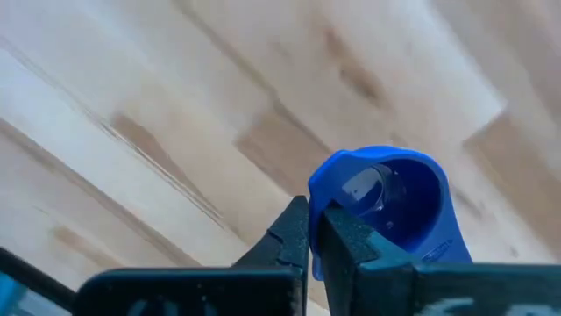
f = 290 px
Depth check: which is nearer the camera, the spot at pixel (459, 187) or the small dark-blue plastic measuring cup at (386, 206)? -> The small dark-blue plastic measuring cup at (386, 206).
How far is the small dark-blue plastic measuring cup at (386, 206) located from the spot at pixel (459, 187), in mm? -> 96 mm.
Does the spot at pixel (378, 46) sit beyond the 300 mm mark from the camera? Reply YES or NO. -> NO.
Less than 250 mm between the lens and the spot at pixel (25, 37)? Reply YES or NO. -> YES.
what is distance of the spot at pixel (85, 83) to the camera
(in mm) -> 168 mm.
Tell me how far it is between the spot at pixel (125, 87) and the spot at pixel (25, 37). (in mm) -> 59 mm.
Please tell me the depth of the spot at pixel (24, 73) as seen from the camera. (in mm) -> 166 mm.
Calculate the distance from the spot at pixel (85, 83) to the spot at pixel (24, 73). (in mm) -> 35 mm.
